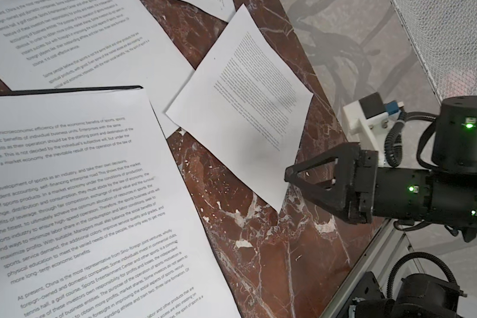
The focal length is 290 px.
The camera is 29.6 cm above the work surface.
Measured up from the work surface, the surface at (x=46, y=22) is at 0.0 cm.
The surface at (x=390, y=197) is 16.2 cm above the work surface.
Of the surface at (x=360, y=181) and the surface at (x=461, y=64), the surface at (x=461, y=64) is higher.
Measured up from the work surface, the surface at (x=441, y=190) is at 20.6 cm.
